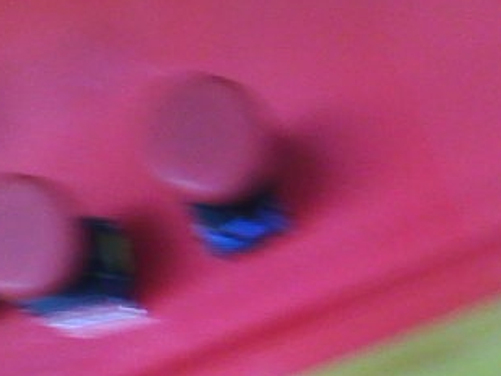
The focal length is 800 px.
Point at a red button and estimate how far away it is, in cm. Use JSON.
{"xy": [21, 237], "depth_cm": 23.2}
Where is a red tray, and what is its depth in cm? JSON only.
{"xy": [483, 83], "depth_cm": 29.8}
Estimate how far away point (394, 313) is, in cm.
25.9
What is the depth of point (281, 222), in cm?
28.6
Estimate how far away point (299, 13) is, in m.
0.314
